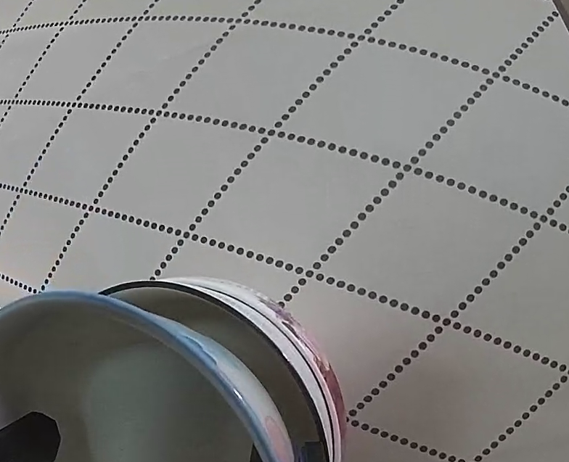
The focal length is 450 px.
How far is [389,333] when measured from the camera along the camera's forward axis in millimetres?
181

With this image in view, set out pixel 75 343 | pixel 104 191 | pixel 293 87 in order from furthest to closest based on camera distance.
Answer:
pixel 104 191 > pixel 293 87 > pixel 75 343

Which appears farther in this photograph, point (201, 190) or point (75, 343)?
point (201, 190)

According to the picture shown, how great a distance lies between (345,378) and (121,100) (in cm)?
18.4

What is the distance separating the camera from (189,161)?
0.696ft

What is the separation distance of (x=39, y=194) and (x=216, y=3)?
0.481 ft

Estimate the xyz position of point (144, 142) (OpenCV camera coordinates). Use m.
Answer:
(-0.071, -0.048, 0.220)

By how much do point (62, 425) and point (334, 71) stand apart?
0.18 m

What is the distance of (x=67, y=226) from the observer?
0.758 feet

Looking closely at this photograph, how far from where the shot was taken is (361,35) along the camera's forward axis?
7.64 inches

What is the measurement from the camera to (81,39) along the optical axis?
0.788 feet

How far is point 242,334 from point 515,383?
12.0 cm

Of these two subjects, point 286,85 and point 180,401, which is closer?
point 180,401

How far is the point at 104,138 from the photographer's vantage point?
0.748 feet

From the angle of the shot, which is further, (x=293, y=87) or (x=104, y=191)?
(x=104, y=191)

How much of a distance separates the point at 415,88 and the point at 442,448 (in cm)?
15.9

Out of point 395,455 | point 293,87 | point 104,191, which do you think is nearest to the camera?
point 395,455

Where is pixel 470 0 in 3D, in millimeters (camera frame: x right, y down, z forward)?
(85, -116, 181)

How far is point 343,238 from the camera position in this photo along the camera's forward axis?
190 millimetres

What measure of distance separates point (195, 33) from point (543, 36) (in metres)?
0.17

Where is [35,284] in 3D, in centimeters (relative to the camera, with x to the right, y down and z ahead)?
(-14.8, 2.5, 23.7)

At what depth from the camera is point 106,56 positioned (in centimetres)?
23.3

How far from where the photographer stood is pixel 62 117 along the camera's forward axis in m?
0.24
